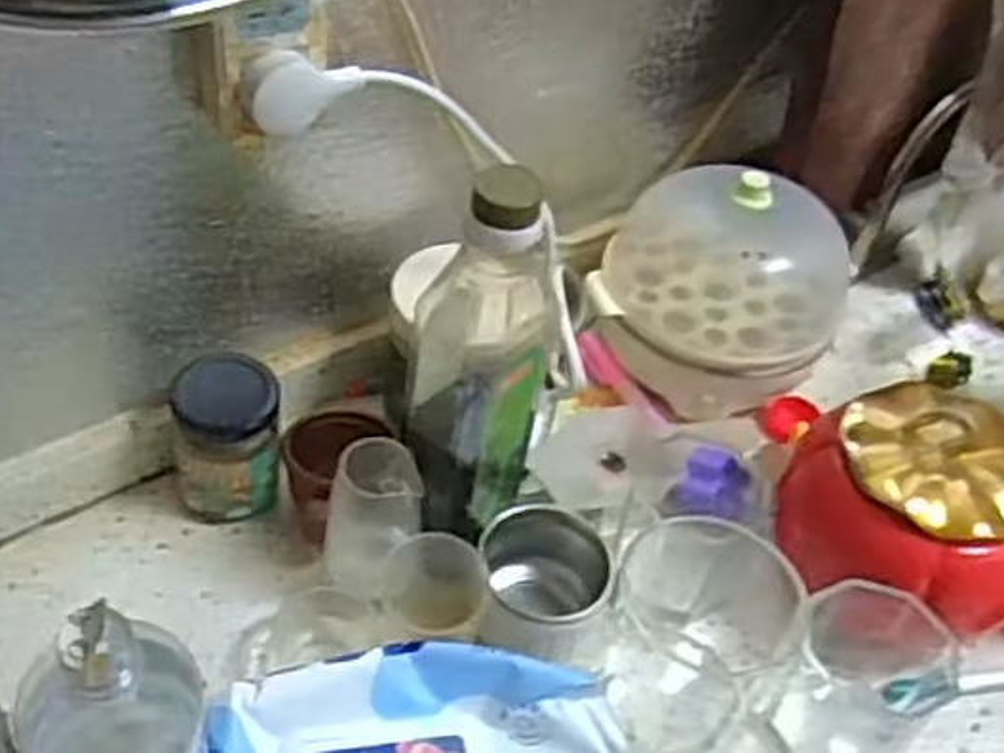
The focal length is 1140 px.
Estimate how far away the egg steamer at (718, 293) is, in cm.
70.5
